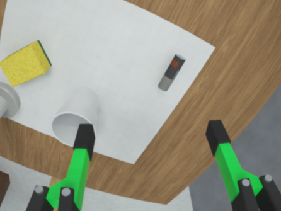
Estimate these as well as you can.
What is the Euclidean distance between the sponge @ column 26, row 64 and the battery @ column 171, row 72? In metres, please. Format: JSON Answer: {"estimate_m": 0.260}
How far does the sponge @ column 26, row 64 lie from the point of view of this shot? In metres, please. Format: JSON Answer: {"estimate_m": 0.316}
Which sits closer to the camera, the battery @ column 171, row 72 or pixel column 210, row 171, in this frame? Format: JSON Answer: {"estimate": "battery @ column 171, row 72"}
